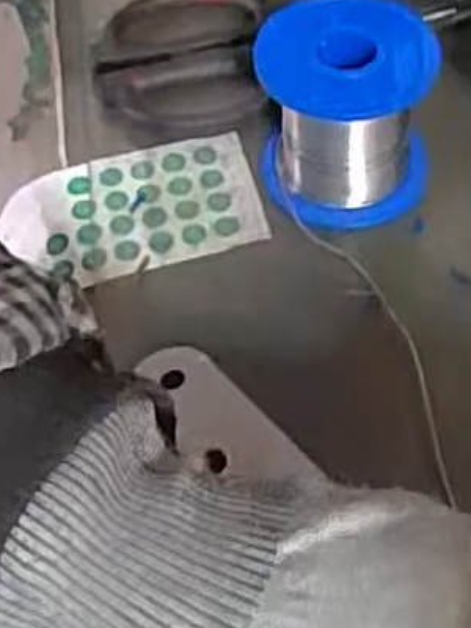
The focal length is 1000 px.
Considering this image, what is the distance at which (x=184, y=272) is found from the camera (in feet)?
1.24

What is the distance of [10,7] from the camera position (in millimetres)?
1740

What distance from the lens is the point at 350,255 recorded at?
1.236 feet

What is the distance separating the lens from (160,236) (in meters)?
0.39

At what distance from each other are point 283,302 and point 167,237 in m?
0.06

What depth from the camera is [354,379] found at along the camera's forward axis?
0.34 meters

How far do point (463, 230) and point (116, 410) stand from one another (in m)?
0.20

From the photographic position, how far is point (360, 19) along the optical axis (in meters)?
0.36

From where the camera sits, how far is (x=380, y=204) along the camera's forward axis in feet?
1.26

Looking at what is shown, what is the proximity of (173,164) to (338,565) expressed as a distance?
0.24 meters

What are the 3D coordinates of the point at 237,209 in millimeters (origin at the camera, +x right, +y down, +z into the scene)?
(1, -41, 393)

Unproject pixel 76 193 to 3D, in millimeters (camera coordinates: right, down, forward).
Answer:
(-64, -49, 410)

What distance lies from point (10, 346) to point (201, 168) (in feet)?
0.62

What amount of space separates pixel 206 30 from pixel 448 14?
11.0 cm

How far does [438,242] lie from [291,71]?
89 mm

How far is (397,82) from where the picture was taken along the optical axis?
34.2cm

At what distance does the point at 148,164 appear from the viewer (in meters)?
0.41

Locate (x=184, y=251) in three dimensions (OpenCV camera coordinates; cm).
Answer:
(-1.9, -2.4, 38.4)
